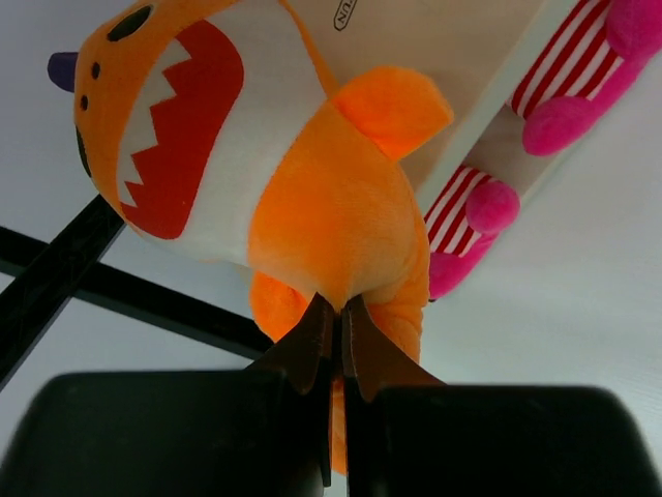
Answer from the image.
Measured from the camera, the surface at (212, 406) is 0.032 meters away.
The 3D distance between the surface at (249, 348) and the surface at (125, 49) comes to 0.182 meters.
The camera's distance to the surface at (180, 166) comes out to 0.130 meters.
